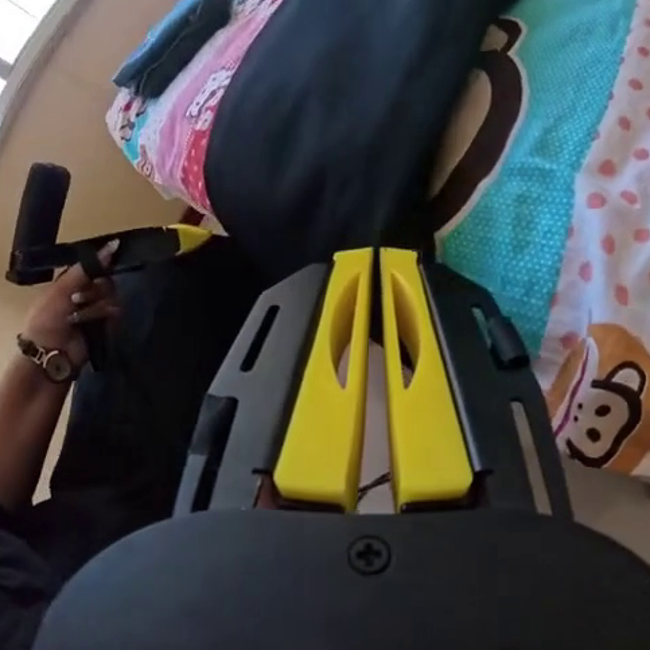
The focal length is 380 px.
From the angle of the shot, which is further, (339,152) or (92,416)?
(92,416)

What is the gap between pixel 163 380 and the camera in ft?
1.10

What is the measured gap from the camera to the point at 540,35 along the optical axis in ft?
0.50

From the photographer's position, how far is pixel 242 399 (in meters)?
0.08

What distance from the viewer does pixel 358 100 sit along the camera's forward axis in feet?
0.67

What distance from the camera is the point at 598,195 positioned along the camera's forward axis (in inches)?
4.67

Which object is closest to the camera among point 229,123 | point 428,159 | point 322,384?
point 322,384

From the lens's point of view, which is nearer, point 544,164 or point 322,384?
point 322,384

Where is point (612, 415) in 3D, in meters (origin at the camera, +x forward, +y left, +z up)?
(0.110, -0.101, -0.036)

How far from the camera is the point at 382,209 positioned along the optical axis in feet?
0.62

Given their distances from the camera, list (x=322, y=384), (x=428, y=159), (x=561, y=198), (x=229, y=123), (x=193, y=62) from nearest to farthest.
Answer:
(x=322, y=384) → (x=561, y=198) → (x=428, y=159) → (x=229, y=123) → (x=193, y=62)

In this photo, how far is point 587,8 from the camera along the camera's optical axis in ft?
0.45

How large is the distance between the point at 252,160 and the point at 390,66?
0.13 metres

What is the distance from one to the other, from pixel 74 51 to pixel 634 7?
4.700 feet

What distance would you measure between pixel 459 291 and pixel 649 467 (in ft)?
0.37

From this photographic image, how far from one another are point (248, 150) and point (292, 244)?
95mm

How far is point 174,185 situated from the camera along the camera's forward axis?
0.44 meters

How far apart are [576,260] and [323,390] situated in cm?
11.7

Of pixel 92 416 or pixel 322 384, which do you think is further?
pixel 92 416

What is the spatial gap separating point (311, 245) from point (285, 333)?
159 mm

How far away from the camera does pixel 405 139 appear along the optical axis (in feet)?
0.59

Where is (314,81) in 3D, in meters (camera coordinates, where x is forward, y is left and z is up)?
(0.239, 0.011, 0.175)

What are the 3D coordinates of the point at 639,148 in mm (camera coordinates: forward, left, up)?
(117, -139, 73)
